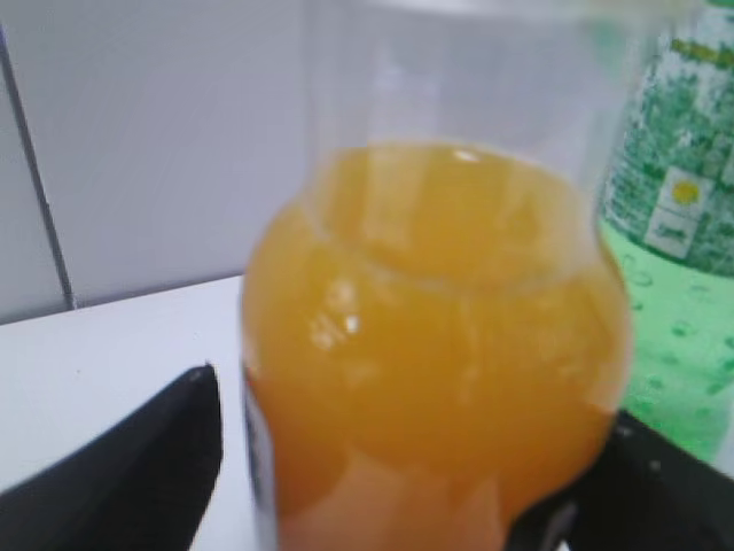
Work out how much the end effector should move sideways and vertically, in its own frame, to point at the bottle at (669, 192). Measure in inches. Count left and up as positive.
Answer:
(-2.8, 1.5)
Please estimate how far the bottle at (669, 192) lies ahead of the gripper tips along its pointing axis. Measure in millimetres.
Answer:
38
